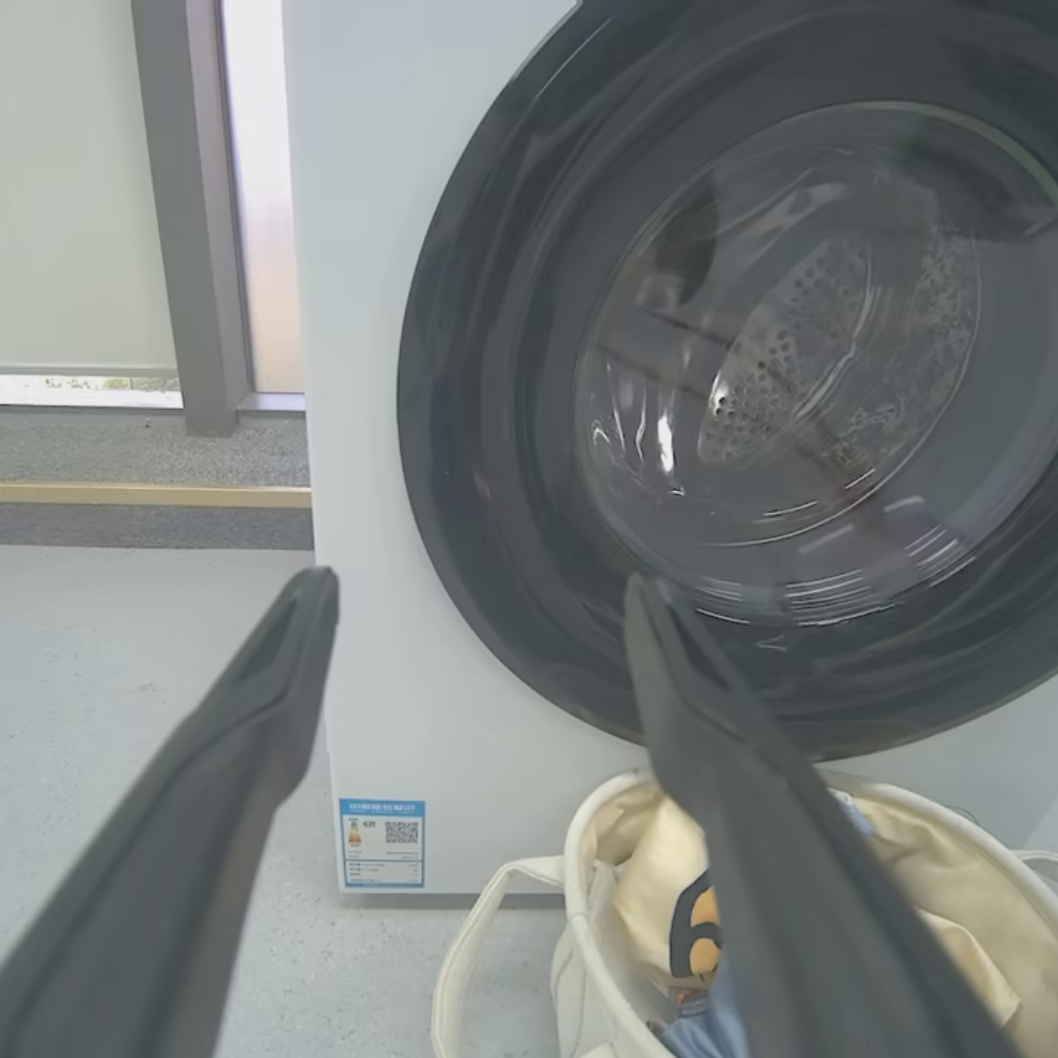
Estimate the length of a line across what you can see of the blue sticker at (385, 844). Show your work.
Actual size ≈ 6.9 cm
Opposite edges: (341, 844), (423, 844)
Size in the image = 423 − 341 = 82 px
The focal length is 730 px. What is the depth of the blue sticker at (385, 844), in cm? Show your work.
Distance from the camera = focal length × actual size / size in the image = 730 × 6.9 / 82 = 61.4 cm
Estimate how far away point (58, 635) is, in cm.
102.1
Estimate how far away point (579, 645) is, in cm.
46.9
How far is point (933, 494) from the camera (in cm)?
47.9
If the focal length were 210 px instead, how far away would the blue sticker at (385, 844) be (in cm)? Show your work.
Distance from the camera = focal length × actual size / size in the image = 210 × 6.9 / 82 = 17.7 cm
